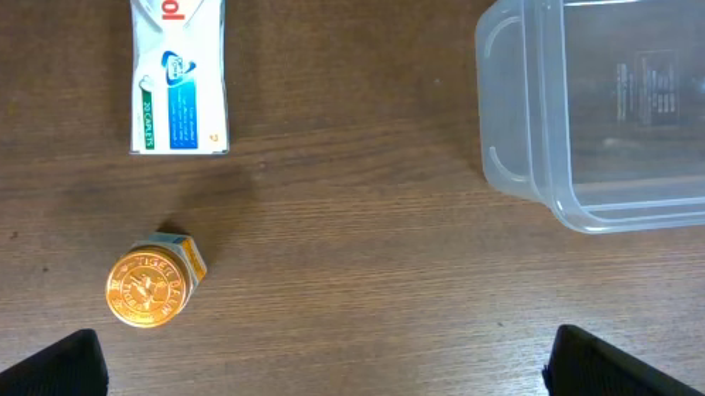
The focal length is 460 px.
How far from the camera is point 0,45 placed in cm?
24.8

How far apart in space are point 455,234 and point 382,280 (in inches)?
2.12

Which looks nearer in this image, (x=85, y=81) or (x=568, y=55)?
(x=85, y=81)

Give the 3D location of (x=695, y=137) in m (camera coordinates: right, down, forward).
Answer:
(0.224, -0.039, 0.307)

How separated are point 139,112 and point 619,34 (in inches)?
11.49

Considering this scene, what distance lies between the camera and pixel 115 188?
0.26m

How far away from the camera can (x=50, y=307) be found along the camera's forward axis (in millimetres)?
262

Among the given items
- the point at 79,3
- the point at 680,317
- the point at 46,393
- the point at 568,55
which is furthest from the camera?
the point at 680,317

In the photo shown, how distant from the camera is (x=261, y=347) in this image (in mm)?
281

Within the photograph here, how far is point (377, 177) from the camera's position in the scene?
0.28 metres

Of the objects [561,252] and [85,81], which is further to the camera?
[561,252]

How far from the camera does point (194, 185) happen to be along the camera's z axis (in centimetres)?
26.8

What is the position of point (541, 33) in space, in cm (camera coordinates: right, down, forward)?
(7.9, -6.9, 19.5)

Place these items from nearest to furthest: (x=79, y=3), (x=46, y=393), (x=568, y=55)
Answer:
(x=46, y=393) < (x=79, y=3) < (x=568, y=55)

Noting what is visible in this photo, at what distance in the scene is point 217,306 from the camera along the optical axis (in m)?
0.28

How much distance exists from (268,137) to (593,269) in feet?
0.74

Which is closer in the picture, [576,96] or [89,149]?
[89,149]

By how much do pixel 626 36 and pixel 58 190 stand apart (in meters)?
0.36

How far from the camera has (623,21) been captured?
0.29 metres

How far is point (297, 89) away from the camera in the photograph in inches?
10.72

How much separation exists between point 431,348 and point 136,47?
0.806 feet

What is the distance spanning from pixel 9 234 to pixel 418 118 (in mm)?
251

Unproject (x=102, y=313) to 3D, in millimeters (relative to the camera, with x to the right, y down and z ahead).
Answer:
(-149, 69, 267)
